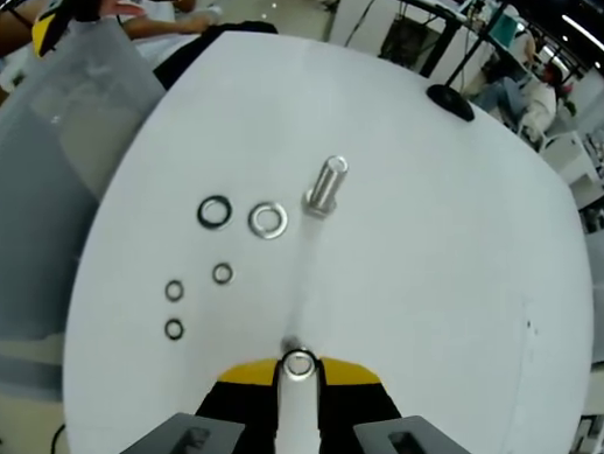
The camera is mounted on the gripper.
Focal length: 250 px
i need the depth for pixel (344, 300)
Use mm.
The depth is 208 mm.

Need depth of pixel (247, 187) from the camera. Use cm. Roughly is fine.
24 cm.

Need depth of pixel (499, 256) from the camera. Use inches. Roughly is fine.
I'd estimate 10 in.

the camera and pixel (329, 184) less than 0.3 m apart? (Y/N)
Y.

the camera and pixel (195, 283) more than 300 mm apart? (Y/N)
N.

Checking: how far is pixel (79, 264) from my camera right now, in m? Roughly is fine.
The depth is 0.18 m.

